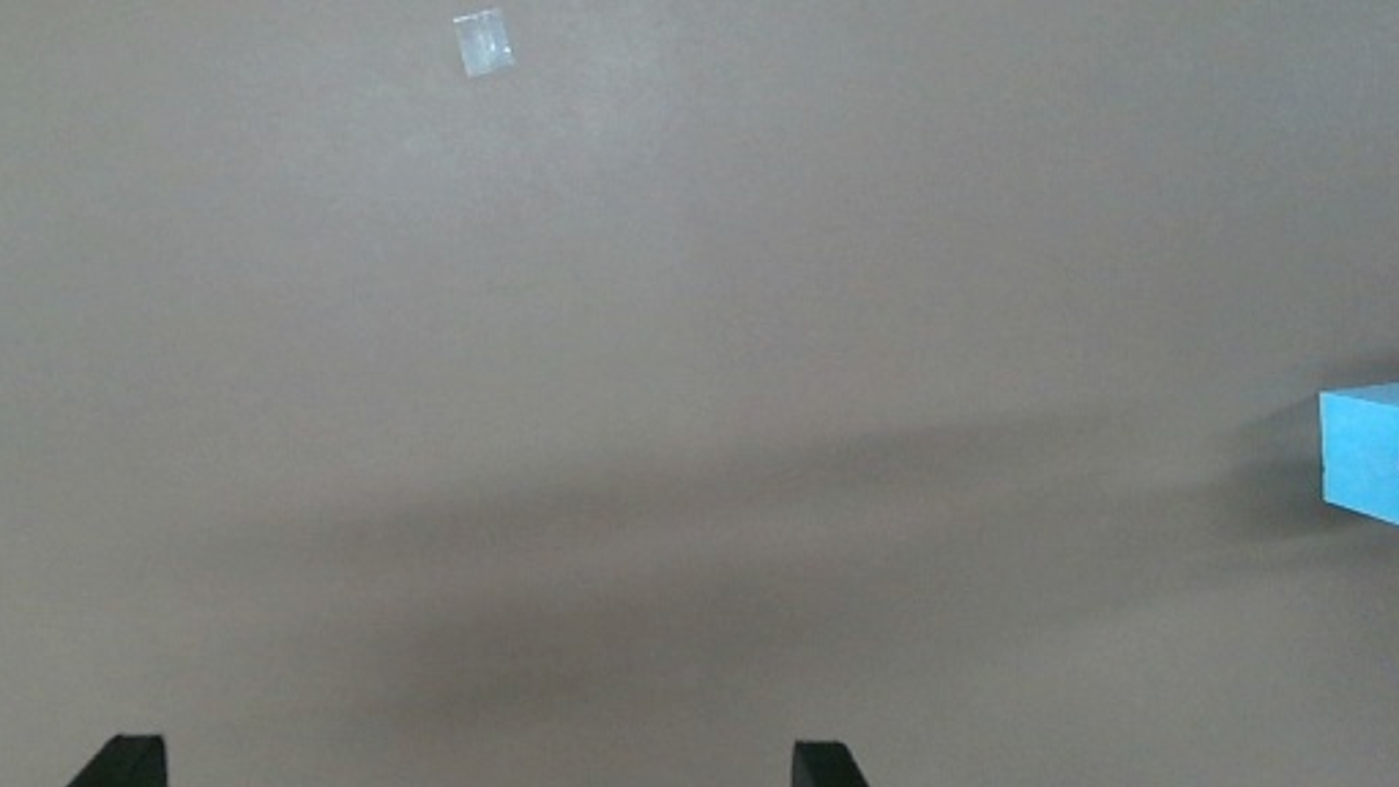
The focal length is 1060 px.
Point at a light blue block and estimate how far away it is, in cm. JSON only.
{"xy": [1364, 419], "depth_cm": 52.5}
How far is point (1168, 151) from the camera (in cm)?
53.2
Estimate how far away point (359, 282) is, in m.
0.546
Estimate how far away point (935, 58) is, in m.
0.528
